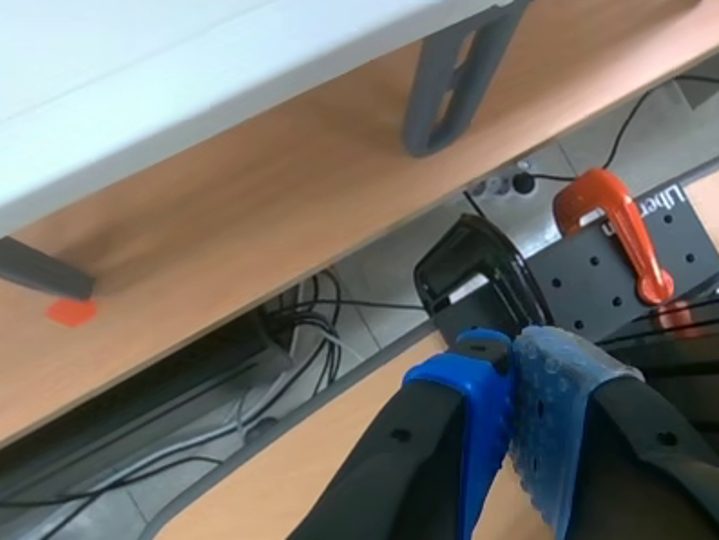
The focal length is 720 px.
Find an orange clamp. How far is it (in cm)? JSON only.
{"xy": [620, 227], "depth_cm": 45.7}
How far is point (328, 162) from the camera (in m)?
0.460
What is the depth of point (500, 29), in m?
0.321
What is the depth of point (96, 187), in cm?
24.0
